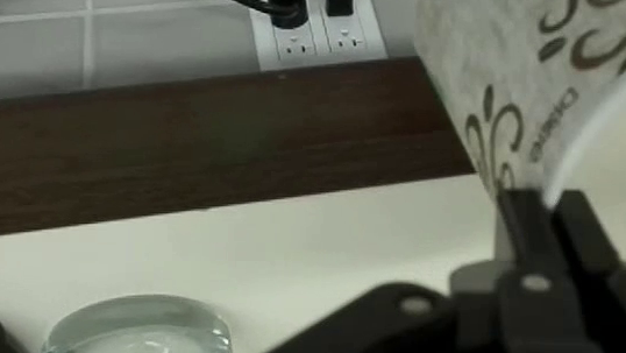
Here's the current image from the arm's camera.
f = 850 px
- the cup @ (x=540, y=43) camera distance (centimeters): 17.7
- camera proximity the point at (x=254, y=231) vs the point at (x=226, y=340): point at (x=254, y=231)
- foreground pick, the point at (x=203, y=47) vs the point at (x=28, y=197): point at (x=28, y=197)
